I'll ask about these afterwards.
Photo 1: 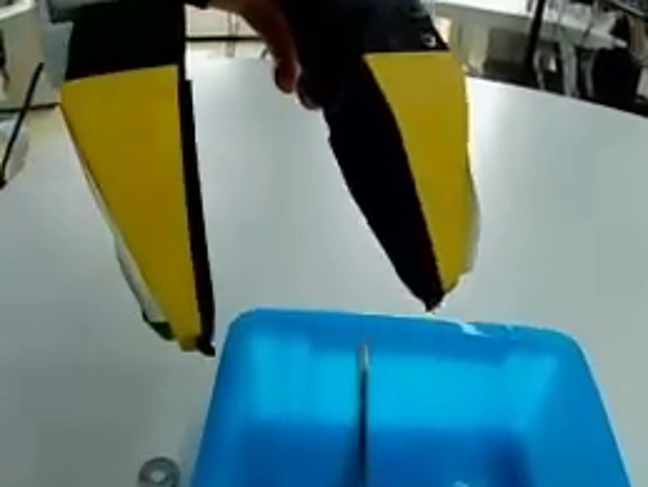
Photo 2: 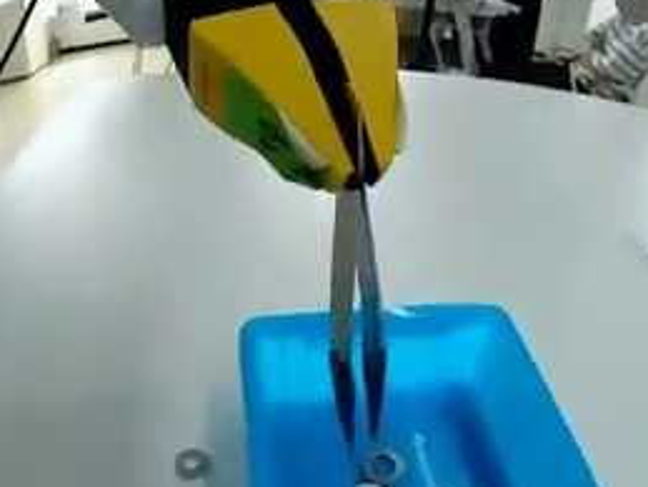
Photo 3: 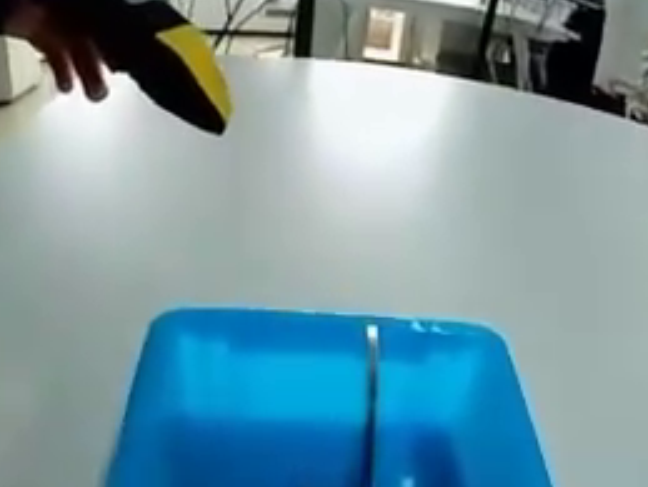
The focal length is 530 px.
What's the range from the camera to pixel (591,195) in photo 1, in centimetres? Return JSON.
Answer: {"estimate_cm": 41.1}
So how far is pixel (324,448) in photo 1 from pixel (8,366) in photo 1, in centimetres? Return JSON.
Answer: {"estimate_cm": 15.8}
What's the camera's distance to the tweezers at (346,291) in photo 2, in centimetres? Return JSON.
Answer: {"estimate_cm": 12.8}
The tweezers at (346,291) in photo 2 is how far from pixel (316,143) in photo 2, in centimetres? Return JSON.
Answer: {"estimate_cm": 3.9}
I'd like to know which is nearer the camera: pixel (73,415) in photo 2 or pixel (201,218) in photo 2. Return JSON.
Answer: {"estimate": "pixel (73,415) in photo 2"}
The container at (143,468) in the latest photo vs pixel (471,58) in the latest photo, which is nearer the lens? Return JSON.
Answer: {"estimate": "container at (143,468) in the latest photo"}
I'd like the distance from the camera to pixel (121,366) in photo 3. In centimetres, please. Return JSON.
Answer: {"estimate_cm": 22.0}
